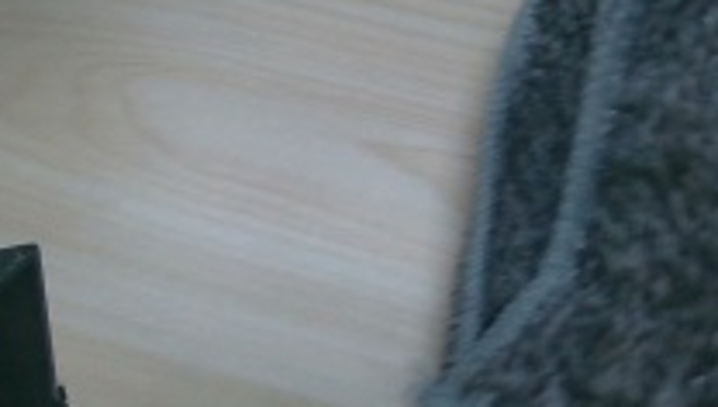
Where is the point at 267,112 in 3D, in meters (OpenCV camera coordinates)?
(-0.025, -0.025, 0.205)

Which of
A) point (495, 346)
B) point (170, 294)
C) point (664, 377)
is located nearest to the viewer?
point (664, 377)

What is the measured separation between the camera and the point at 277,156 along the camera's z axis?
0.198 meters

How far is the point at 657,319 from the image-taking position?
5.13 inches

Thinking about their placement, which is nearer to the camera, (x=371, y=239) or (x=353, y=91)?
(x=371, y=239)

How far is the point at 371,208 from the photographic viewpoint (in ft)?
0.631

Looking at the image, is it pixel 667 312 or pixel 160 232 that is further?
pixel 160 232

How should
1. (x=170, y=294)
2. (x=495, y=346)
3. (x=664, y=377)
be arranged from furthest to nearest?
(x=170, y=294)
(x=495, y=346)
(x=664, y=377)

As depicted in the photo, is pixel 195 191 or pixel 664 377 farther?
pixel 195 191

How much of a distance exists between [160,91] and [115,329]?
0.226 ft

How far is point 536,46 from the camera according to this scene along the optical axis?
0.194 m

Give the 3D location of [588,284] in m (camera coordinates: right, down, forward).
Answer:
(0.046, 0.016, 0.152)

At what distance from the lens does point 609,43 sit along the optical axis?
161 mm

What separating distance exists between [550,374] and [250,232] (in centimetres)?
8.2

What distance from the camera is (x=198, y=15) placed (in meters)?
0.220

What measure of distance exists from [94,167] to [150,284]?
3.7 cm

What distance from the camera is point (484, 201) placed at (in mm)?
175

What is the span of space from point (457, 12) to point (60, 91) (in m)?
0.117

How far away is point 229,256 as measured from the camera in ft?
0.599

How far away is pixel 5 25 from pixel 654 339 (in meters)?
0.190

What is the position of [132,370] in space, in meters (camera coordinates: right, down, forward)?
(-0.051, 0.038, 0.167)

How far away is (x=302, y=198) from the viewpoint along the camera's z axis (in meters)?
0.192

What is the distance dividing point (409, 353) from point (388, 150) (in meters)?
0.057
